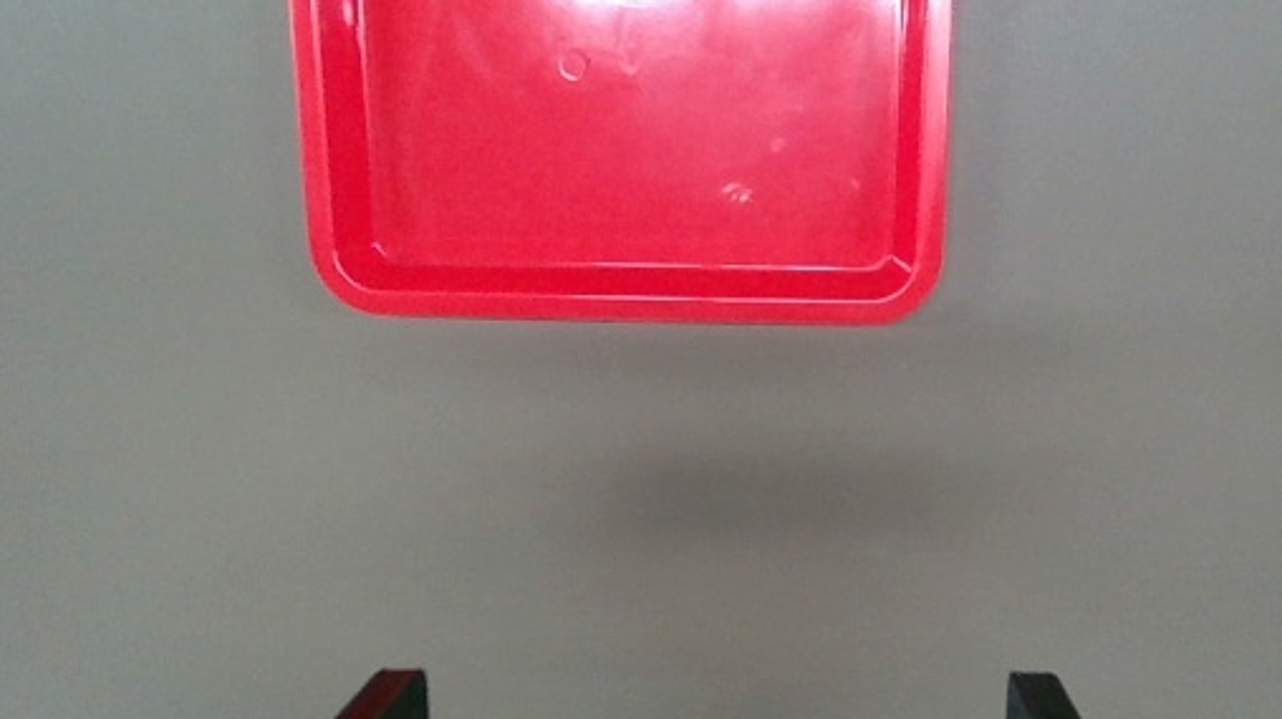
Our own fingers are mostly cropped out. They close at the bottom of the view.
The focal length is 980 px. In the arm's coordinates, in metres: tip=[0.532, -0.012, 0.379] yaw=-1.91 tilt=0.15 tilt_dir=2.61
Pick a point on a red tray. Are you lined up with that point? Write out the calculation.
Red tray: pixel (619, 29)
Where the gripper would land: (781, 280)
Gap right in the image ≈ -0.082 m
Gap up in the image ≈ 0.133 m
Image right, in the arm's axes = (cos(yaw), sin(yaw)) = (cos(-1.91), sin(-1.91)) = (-0.333, -0.943)
Image up, in the arm's axes = (-sin(yaw), cos(yaw)) = (0.943, -0.333)
Move = gap right · image right + gap up · image up = -0.082 · (-0.333, -0.943) + 0.133 · (0.943, -0.333) = (0.153, 0.033) m
New position = tip + move = (0.532, -0.012) + (0.153, 0.033) = (0.685, 0.021) m
Distance to move = √(0.153² + 0.033²) = 0.157 m
Lined up (within 0.02 m)? 0.157 ≥ 0.02, so no
